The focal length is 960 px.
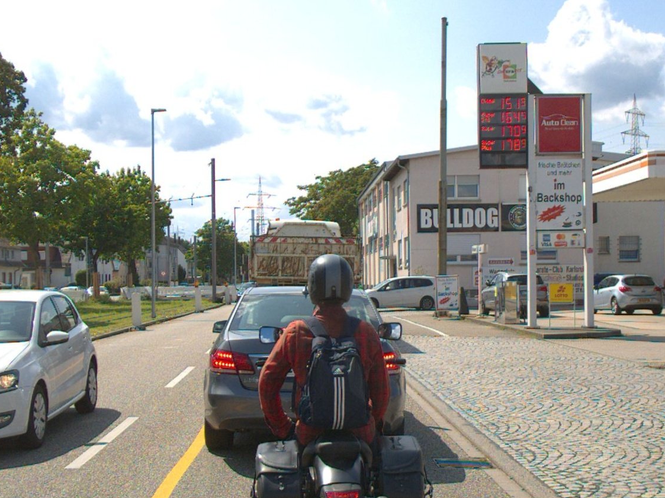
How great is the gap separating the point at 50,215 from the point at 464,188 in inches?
1118

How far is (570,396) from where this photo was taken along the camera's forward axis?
12.0 m

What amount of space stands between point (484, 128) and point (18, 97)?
24.5 meters

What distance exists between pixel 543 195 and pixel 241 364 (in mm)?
19138

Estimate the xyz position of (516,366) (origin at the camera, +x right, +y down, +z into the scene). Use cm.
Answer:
(311, 190, 1617)

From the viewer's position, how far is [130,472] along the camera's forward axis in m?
7.74

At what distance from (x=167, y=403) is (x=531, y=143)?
53.5 ft

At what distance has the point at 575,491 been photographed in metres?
6.97

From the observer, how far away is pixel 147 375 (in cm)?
1555

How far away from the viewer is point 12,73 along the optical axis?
43009mm

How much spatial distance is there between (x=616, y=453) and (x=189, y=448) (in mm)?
3801

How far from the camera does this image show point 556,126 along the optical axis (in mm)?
25808

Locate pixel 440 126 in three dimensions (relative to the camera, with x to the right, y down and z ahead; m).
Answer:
(4.16, -4.48, 37.01)

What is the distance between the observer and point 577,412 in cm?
1071

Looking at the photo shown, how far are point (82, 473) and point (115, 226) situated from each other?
220 ft

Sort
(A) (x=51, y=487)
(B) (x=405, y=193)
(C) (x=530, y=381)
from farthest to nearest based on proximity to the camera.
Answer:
(B) (x=405, y=193)
(C) (x=530, y=381)
(A) (x=51, y=487)

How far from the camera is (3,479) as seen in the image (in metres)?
7.49

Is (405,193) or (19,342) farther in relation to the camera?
(405,193)

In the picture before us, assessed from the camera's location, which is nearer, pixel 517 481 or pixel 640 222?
pixel 517 481

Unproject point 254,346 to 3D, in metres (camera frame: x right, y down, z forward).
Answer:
(-0.65, 0.78, 7.97)

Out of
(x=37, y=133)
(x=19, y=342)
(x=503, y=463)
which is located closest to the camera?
(x=503, y=463)

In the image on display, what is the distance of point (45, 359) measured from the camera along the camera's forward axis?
9360 millimetres

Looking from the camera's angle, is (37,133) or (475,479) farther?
(37,133)
